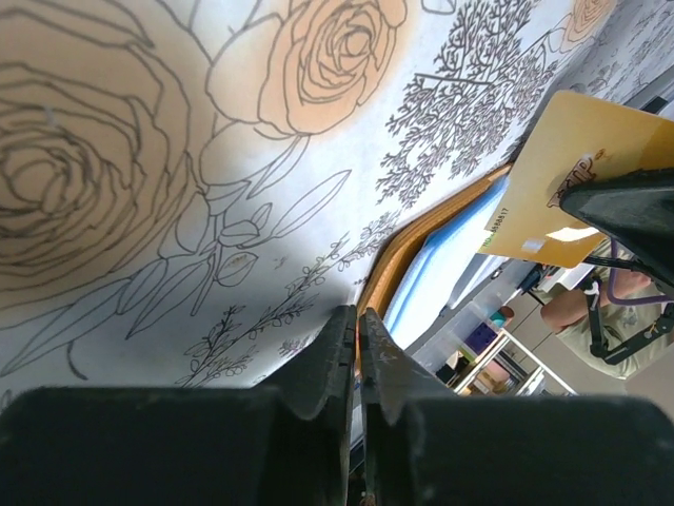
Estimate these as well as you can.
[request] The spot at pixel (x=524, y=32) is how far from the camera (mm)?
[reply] 105 mm
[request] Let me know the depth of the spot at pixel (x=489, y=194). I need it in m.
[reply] 0.169 m
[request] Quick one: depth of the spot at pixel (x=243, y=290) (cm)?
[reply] 9.4 cm
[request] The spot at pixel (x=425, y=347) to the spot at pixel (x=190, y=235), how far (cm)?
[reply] 30.6 cm
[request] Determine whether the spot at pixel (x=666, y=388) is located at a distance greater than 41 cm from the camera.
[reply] yes
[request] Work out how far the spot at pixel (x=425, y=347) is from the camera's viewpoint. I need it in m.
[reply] 0.351 m
